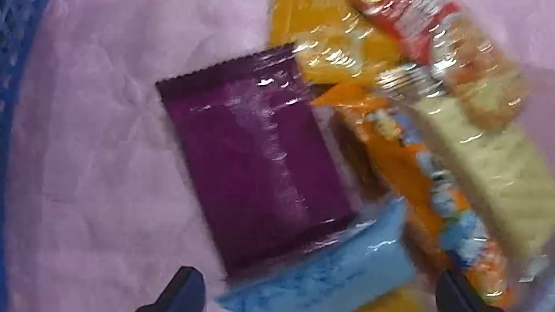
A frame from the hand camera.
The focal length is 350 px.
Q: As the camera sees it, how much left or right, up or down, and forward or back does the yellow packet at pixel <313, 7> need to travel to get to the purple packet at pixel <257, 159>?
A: left by 18mm, then down by 64mm, then back by 18mm
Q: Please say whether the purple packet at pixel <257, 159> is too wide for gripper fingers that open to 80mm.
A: no
